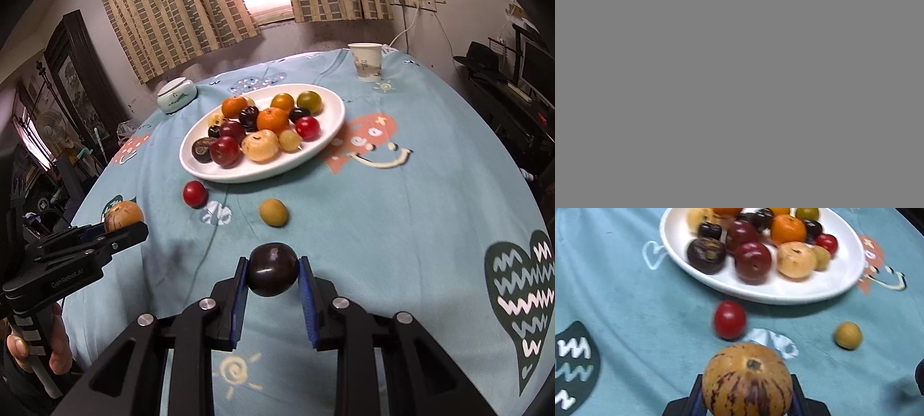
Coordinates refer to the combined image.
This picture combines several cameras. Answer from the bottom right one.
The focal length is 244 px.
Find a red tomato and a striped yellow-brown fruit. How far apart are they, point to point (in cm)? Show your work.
Red tomato: at (730, 319), depth ≈ 20.3 cm
Striped yellow-brown fruit: at (746, 386), depth ≈ 9.2 cm
Difference in the image plane ≈ 2.8 cm
Depth difference = 20.3 − 9.2 = 11.1 cm
Distance = √(difference in the image plane² + depth difference²) = √(2.8² + 11.1²) = 11.4 cm
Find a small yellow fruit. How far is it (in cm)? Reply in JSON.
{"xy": [847, 335], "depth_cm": 21.2}
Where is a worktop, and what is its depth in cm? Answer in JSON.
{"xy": [619, 289], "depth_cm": 23.6}
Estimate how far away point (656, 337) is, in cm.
20.9
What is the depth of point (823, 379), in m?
0.202
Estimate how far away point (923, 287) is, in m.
0.295
